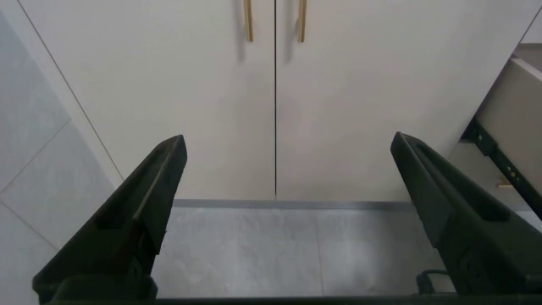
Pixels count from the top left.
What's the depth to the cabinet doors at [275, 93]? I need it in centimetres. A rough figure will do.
54 centimetres

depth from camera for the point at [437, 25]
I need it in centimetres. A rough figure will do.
44 centimetres

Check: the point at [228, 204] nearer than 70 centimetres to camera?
no

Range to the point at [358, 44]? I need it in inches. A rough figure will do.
18 inches

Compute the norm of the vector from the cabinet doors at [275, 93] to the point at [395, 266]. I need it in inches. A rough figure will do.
24 inches

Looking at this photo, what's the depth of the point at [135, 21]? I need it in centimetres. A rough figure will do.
44 centimetres

